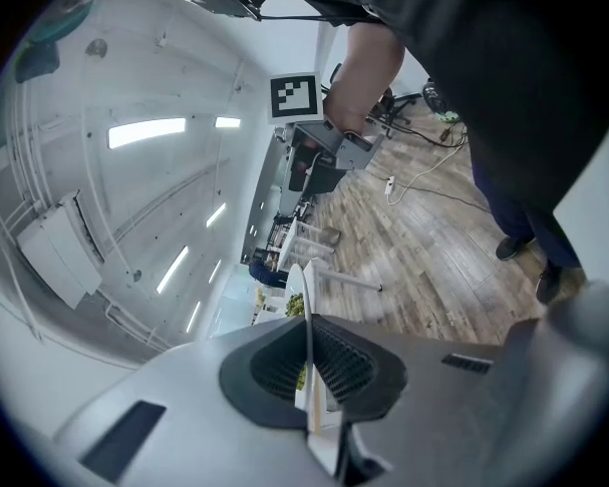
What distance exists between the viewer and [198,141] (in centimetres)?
267.5

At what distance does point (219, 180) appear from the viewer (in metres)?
4.494

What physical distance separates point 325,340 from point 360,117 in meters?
0.250

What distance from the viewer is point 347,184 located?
2816 millimetres

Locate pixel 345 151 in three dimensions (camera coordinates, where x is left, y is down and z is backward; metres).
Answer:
(-0.054, -0.121, -0.178)

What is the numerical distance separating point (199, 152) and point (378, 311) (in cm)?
460.2

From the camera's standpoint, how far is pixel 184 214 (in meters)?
3.434

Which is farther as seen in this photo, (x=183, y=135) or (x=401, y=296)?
(x=183, y=135)

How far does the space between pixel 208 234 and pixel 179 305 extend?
282.6cm

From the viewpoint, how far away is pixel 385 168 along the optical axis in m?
1.754

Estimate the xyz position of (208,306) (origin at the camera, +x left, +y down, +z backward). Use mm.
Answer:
(3627, 2372, -4901)

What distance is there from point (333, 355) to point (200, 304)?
6473 millimetres

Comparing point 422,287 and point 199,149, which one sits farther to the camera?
point 199,149

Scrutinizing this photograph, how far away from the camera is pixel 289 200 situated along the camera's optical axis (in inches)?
8.41

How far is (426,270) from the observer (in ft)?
3.023

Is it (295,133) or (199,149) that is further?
(199,149)

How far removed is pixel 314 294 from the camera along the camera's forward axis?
0.893 metres
